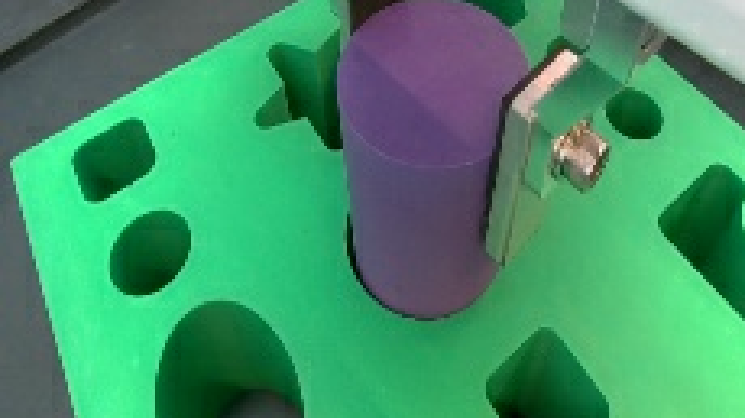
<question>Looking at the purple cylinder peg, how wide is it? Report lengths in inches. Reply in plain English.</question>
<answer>Around 1.4 in, I'd say.</answer>
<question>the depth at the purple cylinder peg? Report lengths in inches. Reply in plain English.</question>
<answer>That's 5.0 in.</answer>
